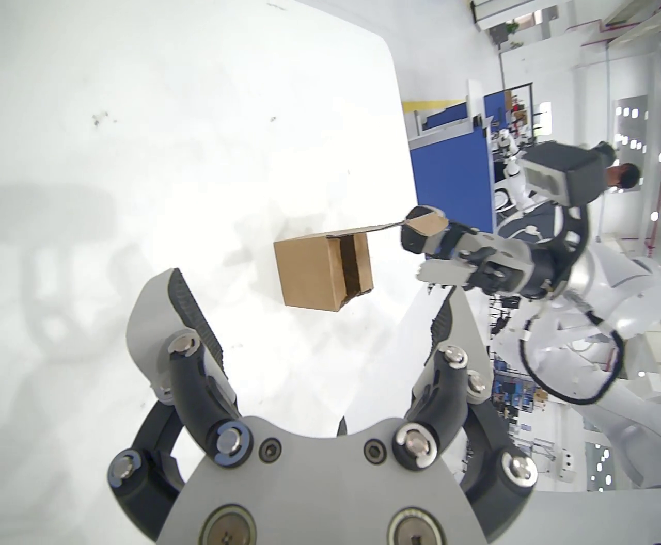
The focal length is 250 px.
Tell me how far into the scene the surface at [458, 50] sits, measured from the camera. 3620 mm.
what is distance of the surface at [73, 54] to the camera 148 mm.
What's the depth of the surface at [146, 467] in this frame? 66 mm.
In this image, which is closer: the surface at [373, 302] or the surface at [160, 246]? The surface at [160, 246].
